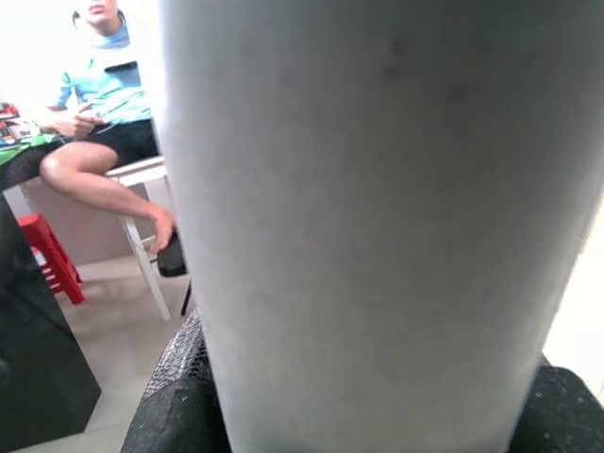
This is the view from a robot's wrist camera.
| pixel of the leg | (377, 217) |
